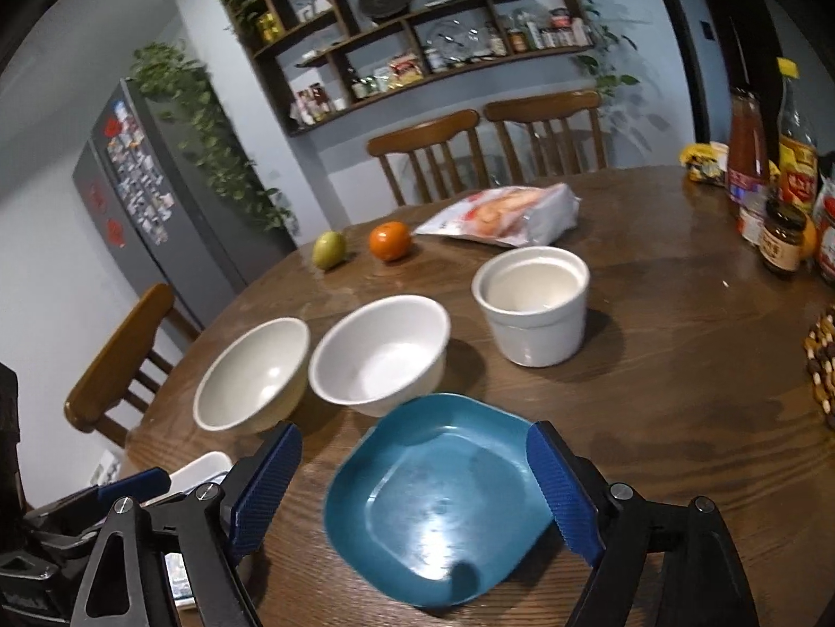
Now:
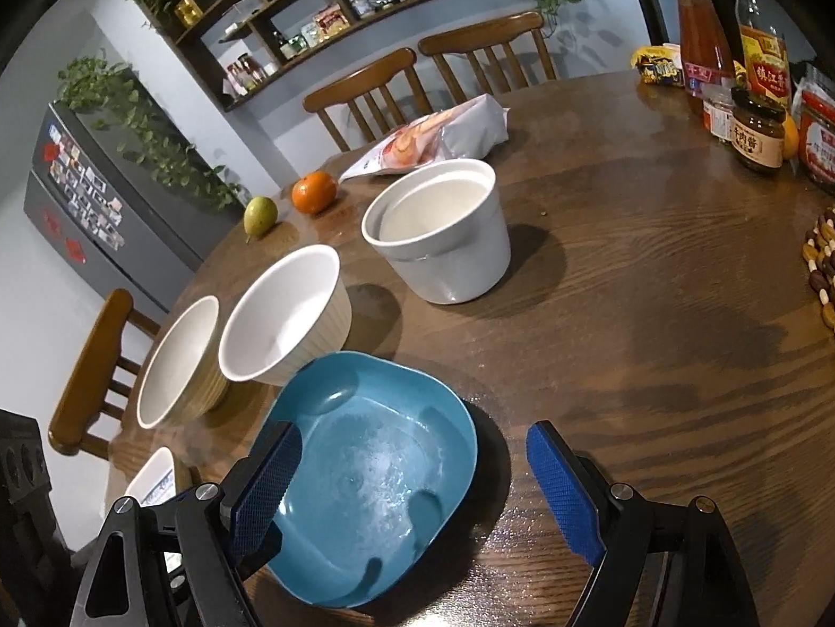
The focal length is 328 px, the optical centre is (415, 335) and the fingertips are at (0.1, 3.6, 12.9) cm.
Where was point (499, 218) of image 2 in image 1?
[583, 304]
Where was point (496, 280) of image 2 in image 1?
[570, 353]
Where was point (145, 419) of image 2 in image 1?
[205, 421]
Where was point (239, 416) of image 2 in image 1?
[310, 437]
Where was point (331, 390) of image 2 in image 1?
[428, 425]
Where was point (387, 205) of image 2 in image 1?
[492, 275]
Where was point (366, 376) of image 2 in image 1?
[463, 417]
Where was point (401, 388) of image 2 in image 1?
[496, 430]
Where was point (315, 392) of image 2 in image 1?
[410, 425]
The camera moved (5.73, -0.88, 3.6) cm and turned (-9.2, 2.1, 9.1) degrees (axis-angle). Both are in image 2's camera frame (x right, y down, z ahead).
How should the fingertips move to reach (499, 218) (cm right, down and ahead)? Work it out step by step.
In image 1: (583, 304)
Lens distortion: too large to triangulate
Estimated depth ≈ 16.7 cm
Right of the camera ≈ 4.6 cm
Down from the camera ≈ -6.4 cm
Offset = (right, down, depth) − fingertips = (4.6, -6.4, 16.7) − (0.1, 3.6, 12.9) = (4.5, -10.0, 3.8) cm
Between the fingers? no
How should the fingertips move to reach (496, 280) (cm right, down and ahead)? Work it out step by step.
In image 1: (570, 353)
Lens distortion: too large to triangulate
Estimated depth ≈ 19.0 cm
Right of the camera ≈ 4.8 cm
Down from the camera ≈ -3.3 cm
Offset = (right, down, depth) − fingertips = (4.8, -3.3, 19.0) − (0.1, 3.6, 12.9) = (4.7, -6.9, 6.1) cm
Between the fingers? no
